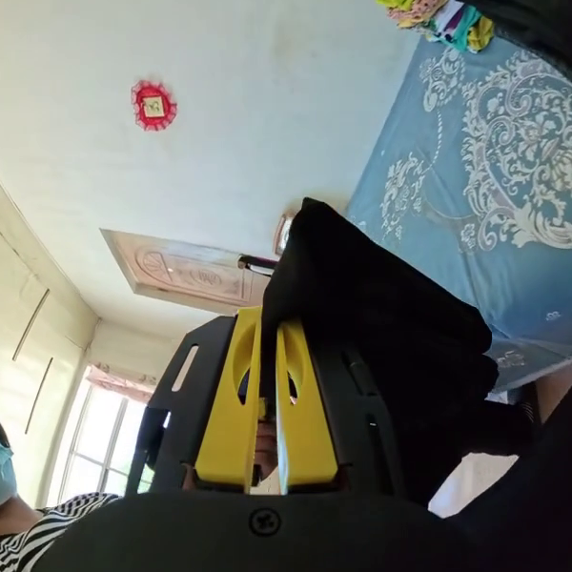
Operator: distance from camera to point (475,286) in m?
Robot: 0.5
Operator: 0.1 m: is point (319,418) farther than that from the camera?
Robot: No
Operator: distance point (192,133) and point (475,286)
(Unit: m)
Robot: 1.5
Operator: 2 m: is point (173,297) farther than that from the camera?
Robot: Yes
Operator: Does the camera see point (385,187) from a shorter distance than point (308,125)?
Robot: Yes
